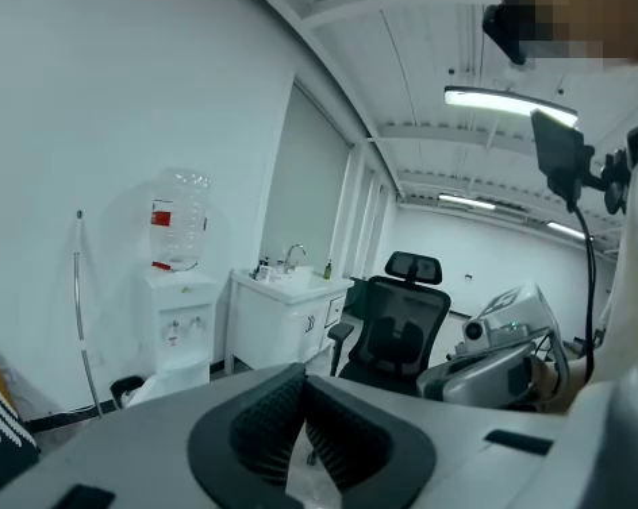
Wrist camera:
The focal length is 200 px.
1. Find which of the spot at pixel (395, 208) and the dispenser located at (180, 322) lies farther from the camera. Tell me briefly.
Farther: the spot at pixel (395, 208)
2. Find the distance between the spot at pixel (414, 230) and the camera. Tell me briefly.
Looks like 526.8 cm.
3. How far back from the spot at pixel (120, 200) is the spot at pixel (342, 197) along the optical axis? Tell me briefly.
Close to 226.6 cm.
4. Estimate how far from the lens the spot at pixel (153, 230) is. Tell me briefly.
Roughly 70.4 cm from the viewpoint.
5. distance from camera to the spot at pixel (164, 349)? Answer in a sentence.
The spot at pixel (164, 349) sits about 69.0 cm away.
